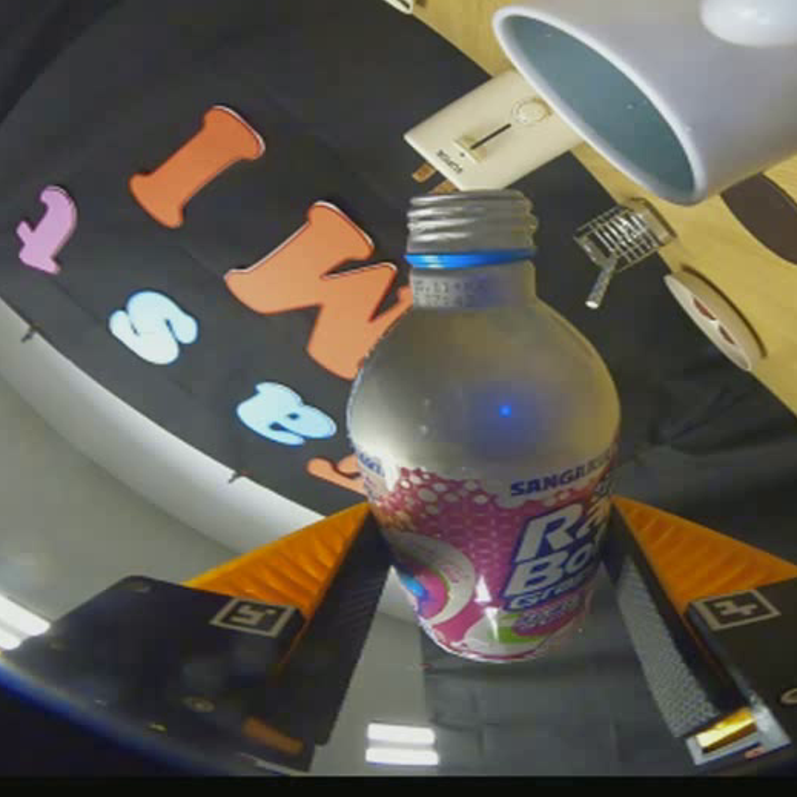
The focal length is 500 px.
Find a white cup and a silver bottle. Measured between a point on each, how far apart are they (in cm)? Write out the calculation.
White cup: at (697, 94), depth ≈ 8.7 cm
Silver bottle: at (486, 396), depth ≈ 9.7 cm
Offset in the image plane ≈ 8.4 cm
Depth offset = 9.7 - 8.7 = 1.0 cm
Distance = √(offset in the image plane² + depth offset²) = √(8.4² + 1.0²) = 8.5 cm
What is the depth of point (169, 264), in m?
0.891
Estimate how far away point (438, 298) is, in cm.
10.5
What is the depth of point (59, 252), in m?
0.819
